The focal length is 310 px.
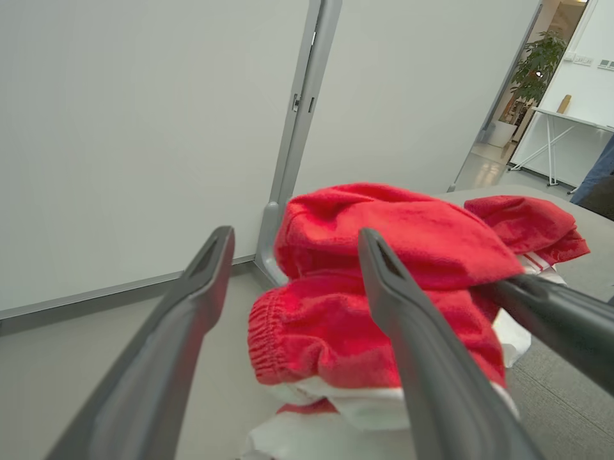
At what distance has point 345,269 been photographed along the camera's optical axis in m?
0.128

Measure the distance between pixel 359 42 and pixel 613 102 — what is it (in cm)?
342.6

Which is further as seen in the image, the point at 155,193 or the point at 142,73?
the point at 155,193

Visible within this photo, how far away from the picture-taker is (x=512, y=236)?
0.428m

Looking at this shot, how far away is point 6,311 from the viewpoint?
19.56 inches

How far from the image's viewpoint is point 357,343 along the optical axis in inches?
4.45

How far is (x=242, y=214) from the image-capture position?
0.738 meters

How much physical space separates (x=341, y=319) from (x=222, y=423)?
1.736 ft

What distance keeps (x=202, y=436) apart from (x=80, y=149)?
49.8 centimetres

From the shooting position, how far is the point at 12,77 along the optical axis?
358 millimetres

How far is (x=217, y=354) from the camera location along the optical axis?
635 mm

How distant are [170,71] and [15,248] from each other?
0.380 metres

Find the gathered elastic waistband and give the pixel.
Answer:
(261, 332)

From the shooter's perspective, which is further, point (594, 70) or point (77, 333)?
point (594, 70)

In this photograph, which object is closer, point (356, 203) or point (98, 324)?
point (356, 203)

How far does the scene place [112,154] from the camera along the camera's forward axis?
0.487 metres

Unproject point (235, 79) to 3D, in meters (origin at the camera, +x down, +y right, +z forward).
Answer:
(-0.279, -0.132, 0.558)

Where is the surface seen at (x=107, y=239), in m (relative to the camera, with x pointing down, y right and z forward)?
(0.019, -0.369, 0.555)
